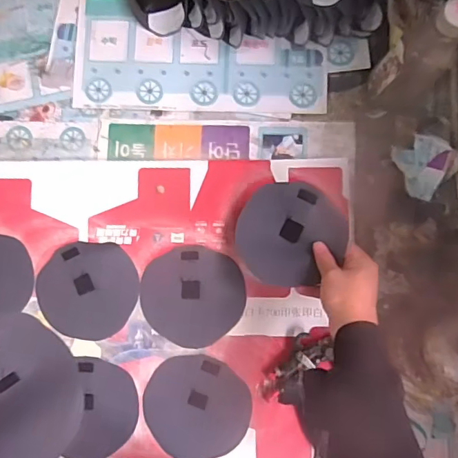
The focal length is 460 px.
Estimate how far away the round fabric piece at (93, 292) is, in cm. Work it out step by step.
Endpoints: (35, 291), (138, 291)
Physical size ≈ 15.1 cm
Size in the image = 138 - 35 = 103 px
Distance from the camera = focal length * physical size / size in the image = 460 * 15.1 / 103 = 67.4 cm
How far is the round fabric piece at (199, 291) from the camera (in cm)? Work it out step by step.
Endpoints: (140, 297), (246, 297)
Physical size ≈ 15.3 cm
Size in the image = 246 - 140 = 106 px
Distance from the camera = focal length * physical size / size in the image = 460 * 15.3 / 106 = 66.4 cm
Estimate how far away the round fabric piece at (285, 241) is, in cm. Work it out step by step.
Endpoints: (234, 236), (349, 236)
Physical size ≈ 15.6 cm
Size in the image = 349 - 234 = 115 px
Distance from the camera = focal length * physical size / size in the image = 460 * 15.6 / 115 = 62.4 cm
